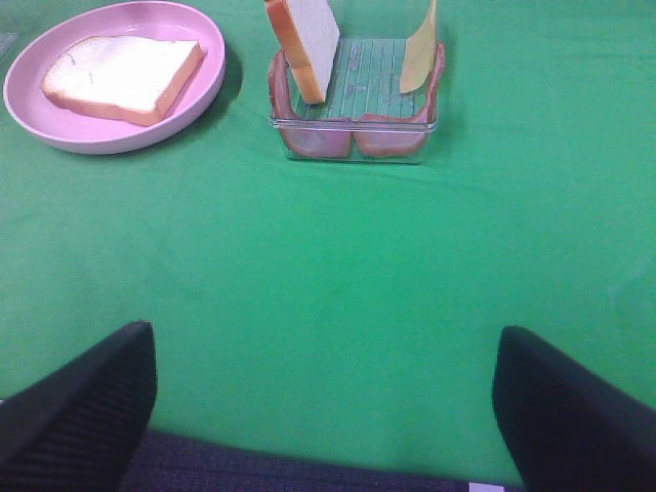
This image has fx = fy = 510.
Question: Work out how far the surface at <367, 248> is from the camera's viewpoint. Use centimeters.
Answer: ~38.5 centimeters

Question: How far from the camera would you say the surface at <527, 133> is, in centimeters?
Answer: ~43.8 centimeters

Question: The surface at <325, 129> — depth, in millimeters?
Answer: ~403 millimeters

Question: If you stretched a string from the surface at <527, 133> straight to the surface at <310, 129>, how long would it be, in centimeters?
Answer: ~18.6 centimeters

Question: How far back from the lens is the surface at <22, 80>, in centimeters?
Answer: ~49.8 centimeters

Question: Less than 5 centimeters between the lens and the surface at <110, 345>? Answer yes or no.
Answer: No

